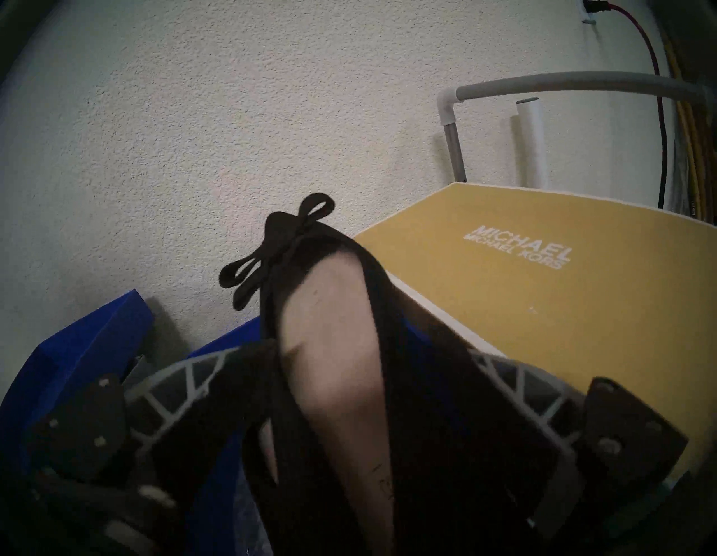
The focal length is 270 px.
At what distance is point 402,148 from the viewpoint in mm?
309

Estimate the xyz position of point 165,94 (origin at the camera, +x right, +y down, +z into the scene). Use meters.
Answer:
(-0.167, -0.157, 0.205)

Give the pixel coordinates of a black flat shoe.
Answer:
(334,349)

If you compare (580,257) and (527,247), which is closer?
(580,257)

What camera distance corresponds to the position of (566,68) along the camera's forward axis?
14.06 inches

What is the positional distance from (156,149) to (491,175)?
1.326 feet

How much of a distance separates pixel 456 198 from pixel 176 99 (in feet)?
0.89

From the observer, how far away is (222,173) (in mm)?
249

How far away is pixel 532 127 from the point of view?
0.33 m

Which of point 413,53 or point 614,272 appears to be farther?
point 413,53

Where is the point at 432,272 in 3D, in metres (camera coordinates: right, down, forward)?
(0.047, 0.000, 0.163)

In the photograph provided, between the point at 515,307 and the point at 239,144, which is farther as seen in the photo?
the point at 239,144

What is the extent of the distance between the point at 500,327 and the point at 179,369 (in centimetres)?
11.7

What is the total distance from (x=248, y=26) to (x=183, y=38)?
60mm

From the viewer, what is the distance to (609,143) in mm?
465

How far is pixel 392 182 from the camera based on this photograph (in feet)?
1.05

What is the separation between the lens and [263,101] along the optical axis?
24.0 centimetres

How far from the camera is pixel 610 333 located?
8.2 cm
